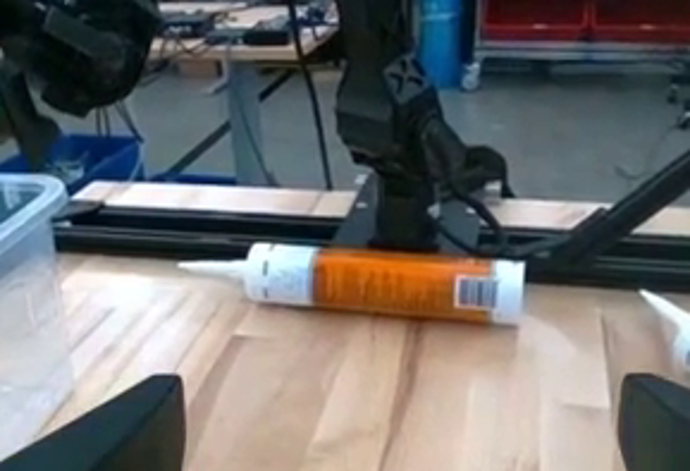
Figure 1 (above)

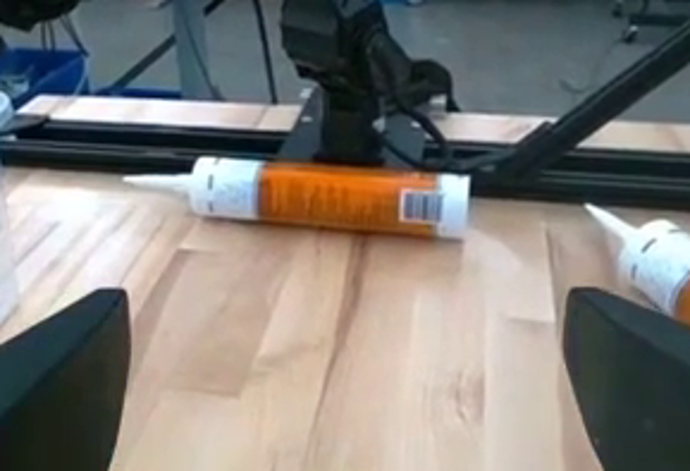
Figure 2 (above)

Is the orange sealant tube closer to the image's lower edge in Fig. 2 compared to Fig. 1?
No

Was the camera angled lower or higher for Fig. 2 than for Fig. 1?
Lower

